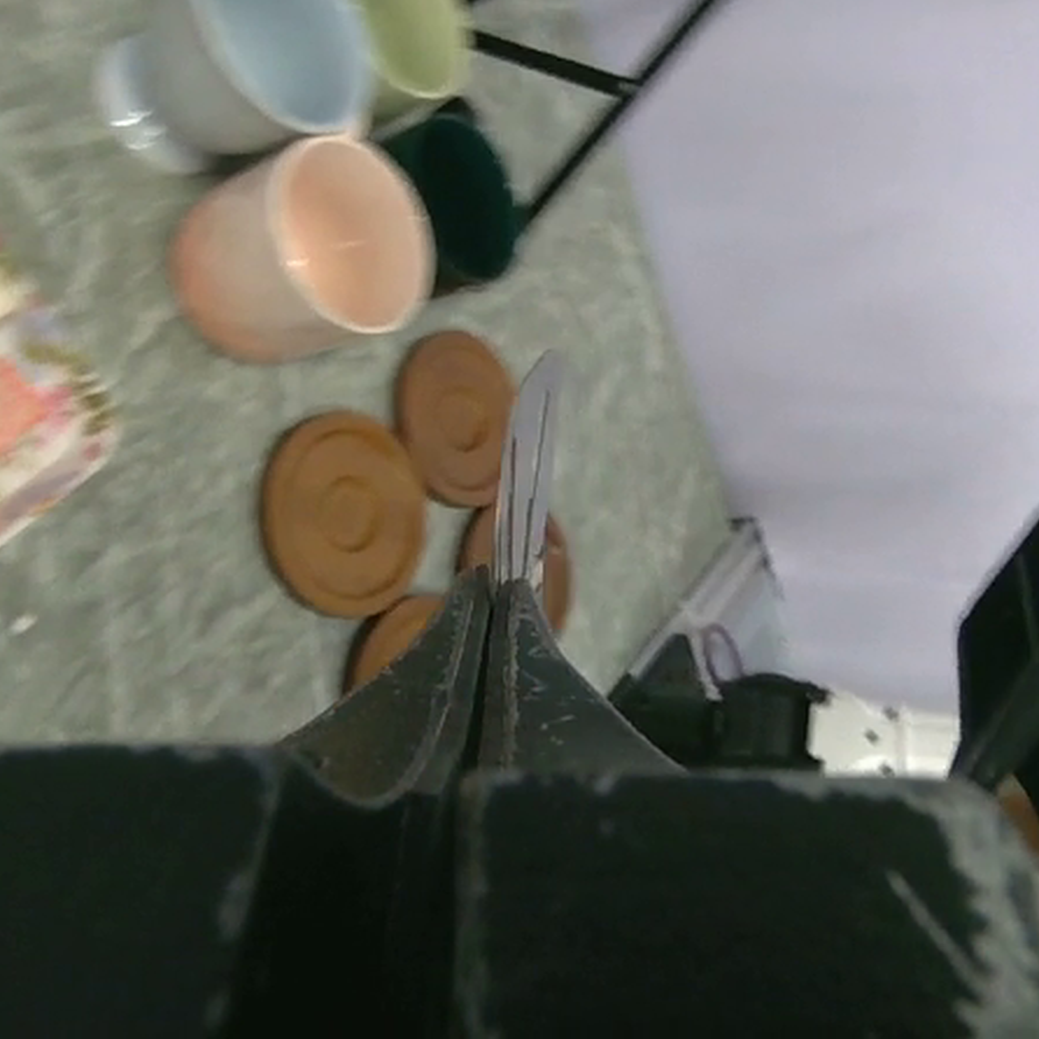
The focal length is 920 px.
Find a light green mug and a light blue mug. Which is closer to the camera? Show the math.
Light green mug: pixel (415, 12), depth: about 47.4 cm
Light blue mug: pixel (182, 85), depth: about 37.4 cm
Comparison: 37.4 < 47.4
Answer: light blue mug
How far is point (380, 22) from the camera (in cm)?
48.0
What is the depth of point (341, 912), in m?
0.049
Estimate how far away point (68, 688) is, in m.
0.368
